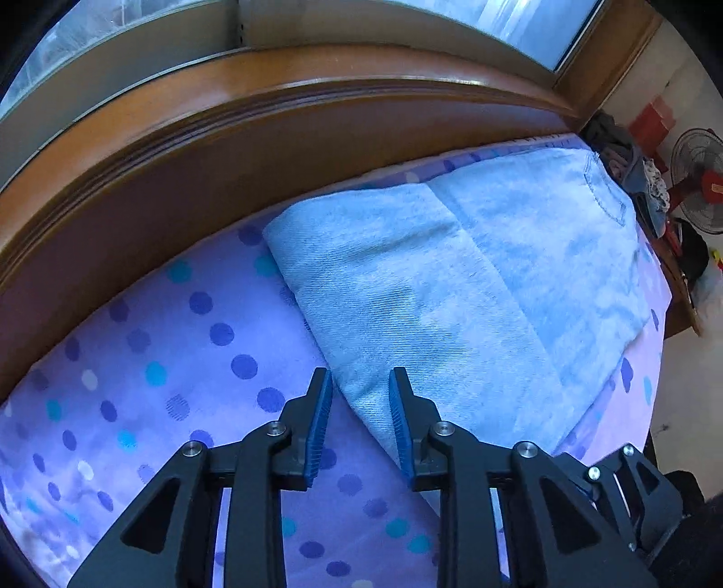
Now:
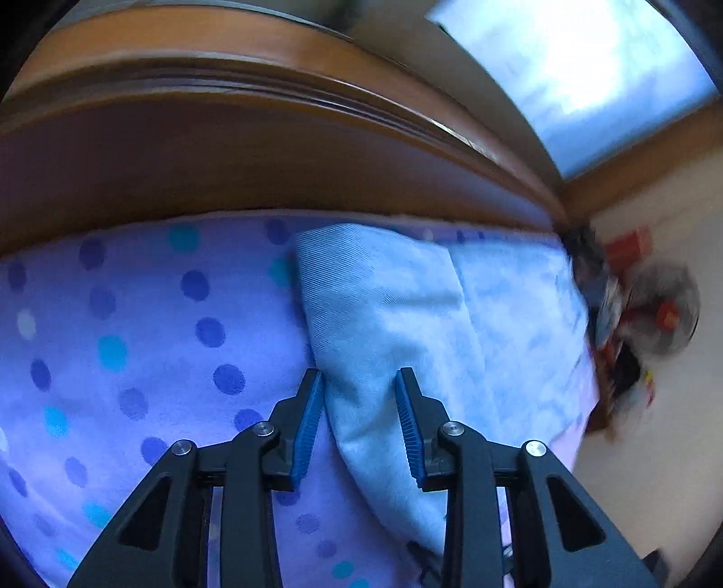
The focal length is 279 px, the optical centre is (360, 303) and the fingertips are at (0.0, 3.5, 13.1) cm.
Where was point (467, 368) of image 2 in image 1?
[487, 292]
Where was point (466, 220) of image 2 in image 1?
[455, 148]
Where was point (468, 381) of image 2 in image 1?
[492, 305]
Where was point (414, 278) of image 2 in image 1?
[384, 224]
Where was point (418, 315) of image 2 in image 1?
[401, 257]
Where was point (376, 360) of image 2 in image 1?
[356, 313]
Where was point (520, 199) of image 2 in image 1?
[511, 108]
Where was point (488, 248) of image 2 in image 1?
[485, 166]
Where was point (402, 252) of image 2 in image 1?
[365, 205]
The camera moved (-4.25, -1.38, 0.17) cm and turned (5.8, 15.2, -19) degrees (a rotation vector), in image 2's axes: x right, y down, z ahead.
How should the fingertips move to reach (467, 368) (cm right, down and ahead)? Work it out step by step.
In image 1: (487, 292)
Lens distortion: small
Without the rotation = (487, 292) rotated by (-5.8, -15.2, 19) degrees = (400, 347)
Shift in x = 400 − 467 = -67 px
Pixels from centre = 400 − 360 = 40 px
Depth = (focal length × move right − pixels from centre × move ahead) / shift = (279 × (-4.25) − 40 × 0.17) / (-67) = (-1185.75 − 6.8) / (-67) = -1192.55 / (-67) = 17.8 cm
Right of the camera ≈ 7.4 cm
Down from the camera ≈ 4.5 cm
From the fingertips = (right, down, depth) − fingertips = (7.4, 4.5, 17.8) − (0.0, 3.5, 13.1) = (7.4, 1.0, 4.7) cm
Would the fingertips close on that exact spot? no
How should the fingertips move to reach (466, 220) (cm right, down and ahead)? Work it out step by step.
In image 1: (455, 148)
Lens distortion: too large to triangulate
Depth by eye ≈ 26.2 cm
Right of the camera ≈ 10.8 cm
Down from the camera ≈ -8.5 cm
From the fingertips = (right, down, depth) − fingertips = (10.8, -8.5, 26.2) − (0.0, 3.5, 13.1) = (10.8, -12.0, 13.1) cm
Would the fingertips close on that exact spot? no
